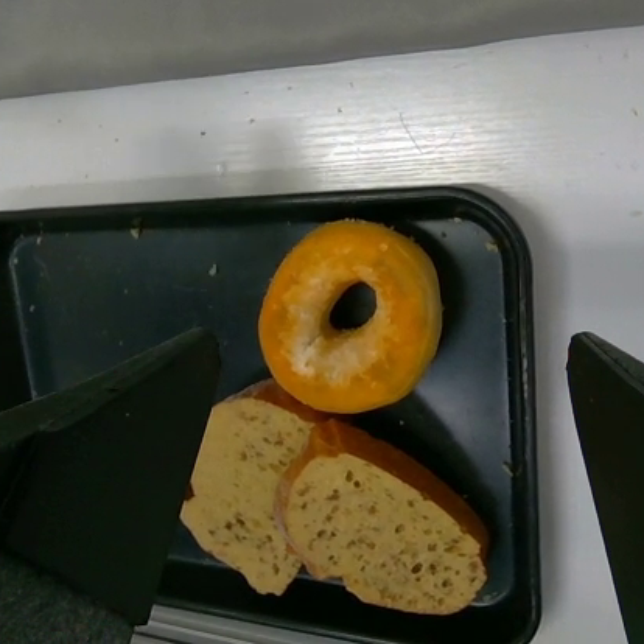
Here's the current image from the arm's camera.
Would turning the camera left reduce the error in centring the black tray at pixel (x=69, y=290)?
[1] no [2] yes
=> [2] yes
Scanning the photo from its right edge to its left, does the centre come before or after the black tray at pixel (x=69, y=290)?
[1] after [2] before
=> [2] before
